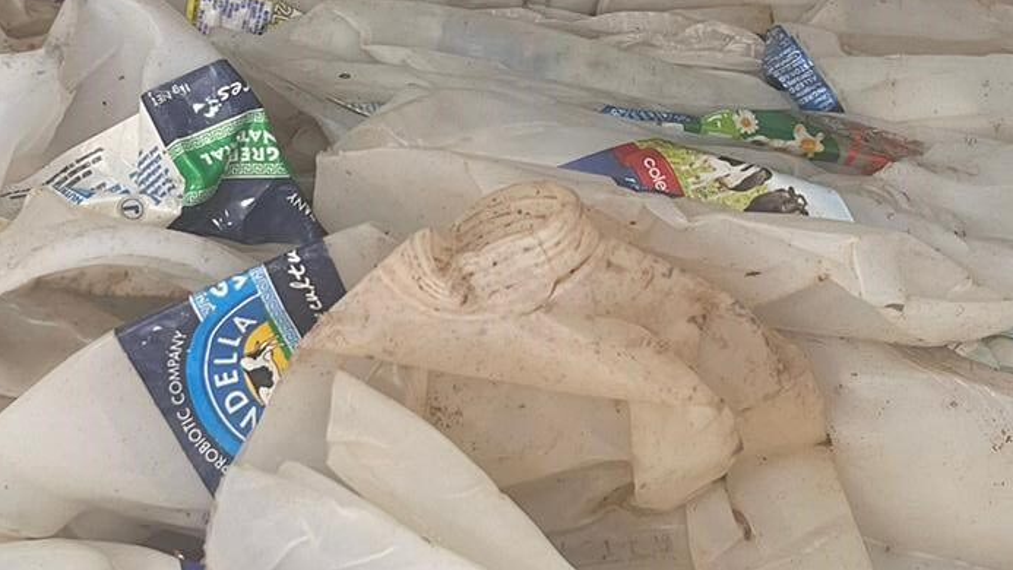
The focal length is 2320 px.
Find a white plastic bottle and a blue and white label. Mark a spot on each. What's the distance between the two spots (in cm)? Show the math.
White plastic bottle: at (146, 407), depth ≈ 61.7 cm
Blue and white label: at (228, 352), depth ≈ 62.2 cm
Difference across the image ≈ 2.5 cm
Depth difference = 62.2 - 61.7 = 0.5 cm
Total distance = √(difference across the image² + depth difference²) = √(2.5² + 0.5²) = 2.5 cm
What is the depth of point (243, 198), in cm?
69.5
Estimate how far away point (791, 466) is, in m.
0.632
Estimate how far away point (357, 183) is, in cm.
69.1
